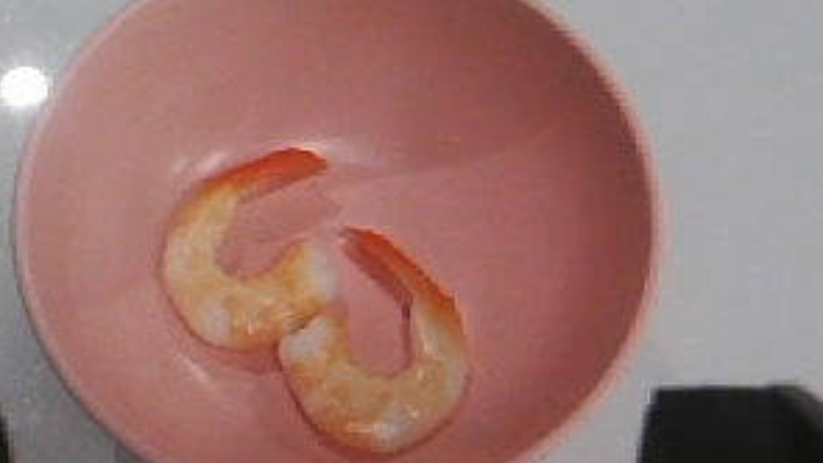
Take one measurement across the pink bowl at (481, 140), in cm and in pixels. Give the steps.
Actual size ≈ 13.3 cm
Edges: (18, 230), (657, 230)
Size in pixels = 657 - 18 = 639 px
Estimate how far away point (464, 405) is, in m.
0.311
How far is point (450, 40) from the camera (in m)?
0.330
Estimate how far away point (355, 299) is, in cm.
33.0
